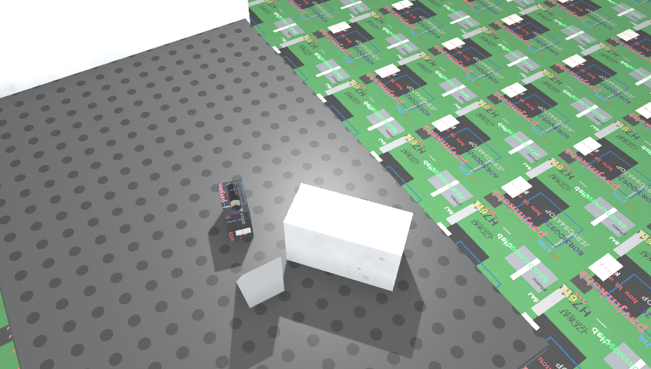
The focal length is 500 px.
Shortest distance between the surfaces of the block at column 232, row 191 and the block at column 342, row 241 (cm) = 6.6
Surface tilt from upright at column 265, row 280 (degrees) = 0
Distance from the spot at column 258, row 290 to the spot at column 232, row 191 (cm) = 17.8
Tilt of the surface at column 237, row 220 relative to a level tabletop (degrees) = 90
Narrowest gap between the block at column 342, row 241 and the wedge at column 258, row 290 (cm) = 2.8
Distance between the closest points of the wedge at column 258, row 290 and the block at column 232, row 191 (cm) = 6.1
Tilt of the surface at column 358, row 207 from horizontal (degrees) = 0
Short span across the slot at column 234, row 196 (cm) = 1.9
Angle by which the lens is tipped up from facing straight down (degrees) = 39
